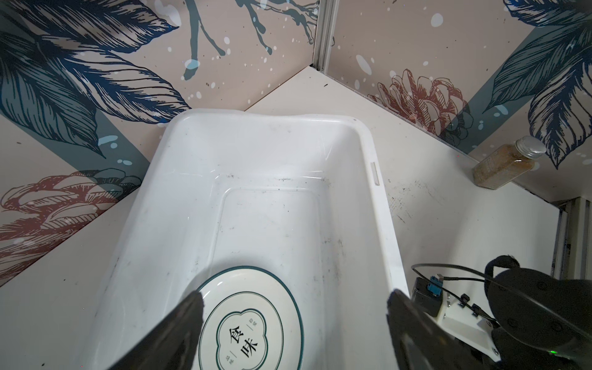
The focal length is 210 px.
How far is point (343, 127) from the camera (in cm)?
34.2
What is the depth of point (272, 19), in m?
0.484
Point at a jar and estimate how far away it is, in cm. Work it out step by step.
Pixel: (510, 161)
Edges: (499, 147), (516, 176)
Span in pixels = sqrt((516 - 499)^2 + (176 - 147)^2) = 34 px
Actual span ≈ 6.4 cm
Distance = focal length * actual span / span in pixels = 210 * 6.4 / 34 = 39.5 cm
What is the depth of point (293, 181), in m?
0.445
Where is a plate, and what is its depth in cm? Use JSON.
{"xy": [251, 337], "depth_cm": 29.9}
